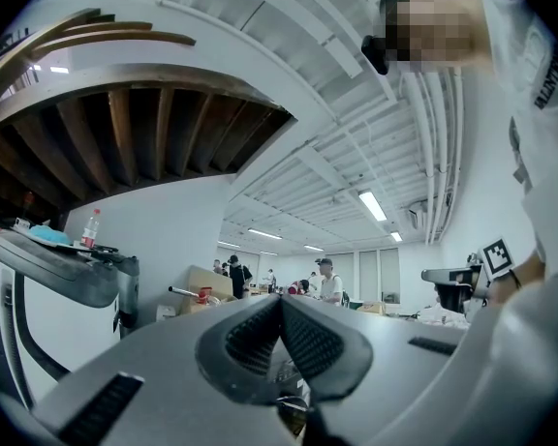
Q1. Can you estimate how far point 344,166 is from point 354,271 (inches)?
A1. Just about 183.5 in.

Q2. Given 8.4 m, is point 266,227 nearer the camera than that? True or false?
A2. True

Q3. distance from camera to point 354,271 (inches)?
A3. Roughly 203.0 in.

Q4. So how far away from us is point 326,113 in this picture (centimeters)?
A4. Its depth is about 98.5 cm.

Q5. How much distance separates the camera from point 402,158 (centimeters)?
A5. Roughly 150.0 cm.

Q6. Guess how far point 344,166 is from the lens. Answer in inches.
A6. 73.8 in or so.

